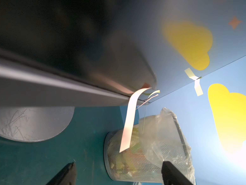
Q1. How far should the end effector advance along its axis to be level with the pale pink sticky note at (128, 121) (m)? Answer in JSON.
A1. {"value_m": 0.027}

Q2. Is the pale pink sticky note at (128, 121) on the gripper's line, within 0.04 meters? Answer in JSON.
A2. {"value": true}

